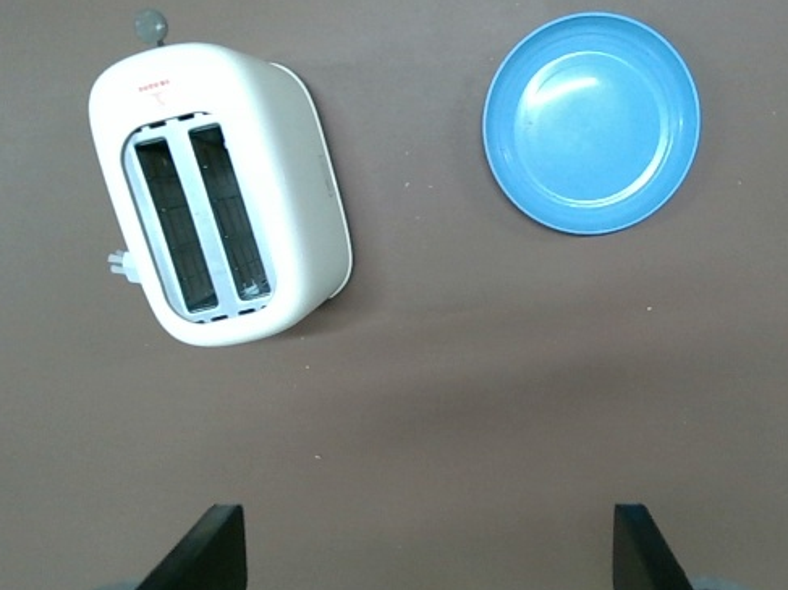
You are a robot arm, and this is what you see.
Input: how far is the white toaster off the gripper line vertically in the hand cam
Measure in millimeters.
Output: up: 123
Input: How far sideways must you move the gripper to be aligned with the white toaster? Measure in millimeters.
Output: left: 185
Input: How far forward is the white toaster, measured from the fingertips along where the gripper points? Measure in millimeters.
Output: 323
